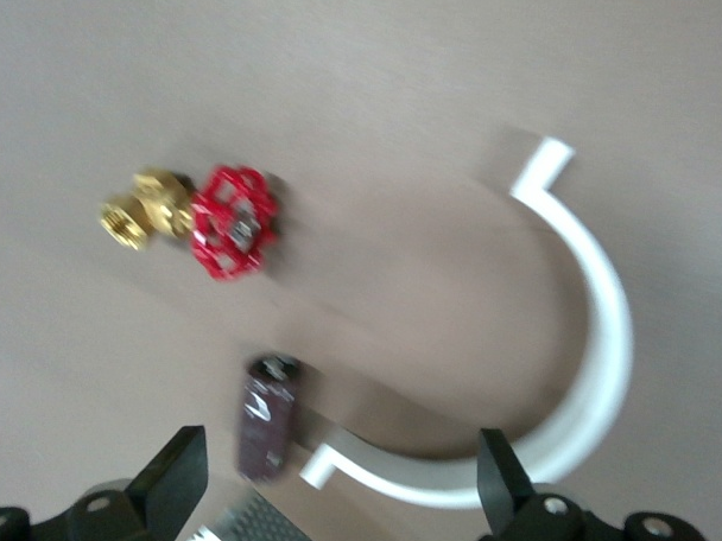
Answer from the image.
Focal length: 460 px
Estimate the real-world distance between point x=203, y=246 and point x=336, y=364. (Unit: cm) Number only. 9.5
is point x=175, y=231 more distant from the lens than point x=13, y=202 no
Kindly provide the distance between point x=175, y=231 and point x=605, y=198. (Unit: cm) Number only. 18.9
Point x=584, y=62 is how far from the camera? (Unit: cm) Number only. 18.2
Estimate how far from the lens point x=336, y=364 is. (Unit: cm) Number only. 24.1
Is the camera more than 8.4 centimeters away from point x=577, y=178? yes
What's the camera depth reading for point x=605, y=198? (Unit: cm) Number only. 19.1
